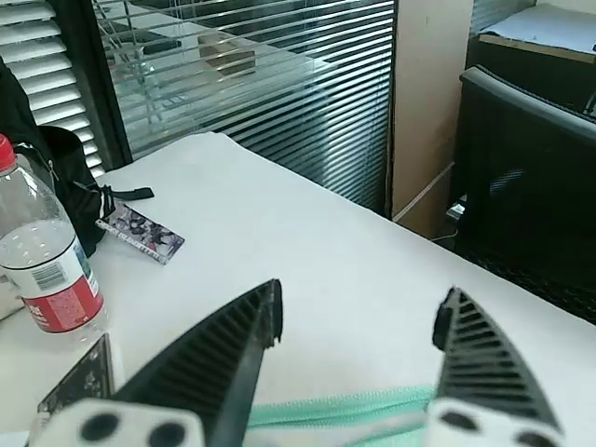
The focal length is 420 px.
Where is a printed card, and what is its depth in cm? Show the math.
Position in the image: (140, 233)
Edge pixels: (110, 214), (175, 252)
Size in pixels = √((175 − 110)² + (252 − 214)²) = 75 px
Actual size ≈ 9.4 cm
Distance from the camera = focal length × actual size / size in pixels = 420 × 9.4 / 75 = 52.6 cm
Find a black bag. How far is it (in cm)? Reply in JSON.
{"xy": [65, 177], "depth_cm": 45.9}
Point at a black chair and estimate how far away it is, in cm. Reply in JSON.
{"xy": [531, 168], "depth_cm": 54.1}
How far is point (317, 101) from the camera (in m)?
1.026
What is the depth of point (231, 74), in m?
0.816
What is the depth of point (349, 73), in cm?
106.8
